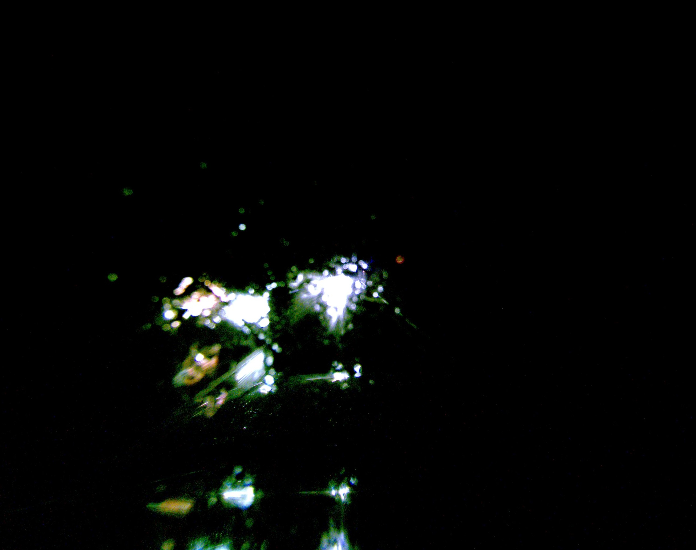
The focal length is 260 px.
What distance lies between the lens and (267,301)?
7.89 metres

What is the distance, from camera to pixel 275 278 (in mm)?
9617

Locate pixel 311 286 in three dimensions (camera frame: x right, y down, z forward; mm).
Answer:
(-5606, 1732, 35174)

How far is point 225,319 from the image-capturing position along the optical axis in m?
7.35

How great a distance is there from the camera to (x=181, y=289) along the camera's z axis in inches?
1668

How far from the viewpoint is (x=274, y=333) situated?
672cm

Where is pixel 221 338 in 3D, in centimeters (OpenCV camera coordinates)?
(-359, 176, 714)

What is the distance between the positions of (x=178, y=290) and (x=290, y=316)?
3872 cm

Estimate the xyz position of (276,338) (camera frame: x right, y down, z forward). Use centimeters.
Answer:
(-198, 165, 674)

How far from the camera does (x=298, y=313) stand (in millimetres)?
10085

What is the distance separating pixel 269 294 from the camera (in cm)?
797

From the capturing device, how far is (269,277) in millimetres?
9471

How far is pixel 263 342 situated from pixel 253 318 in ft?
5.66

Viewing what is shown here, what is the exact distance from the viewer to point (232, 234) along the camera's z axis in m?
53.8
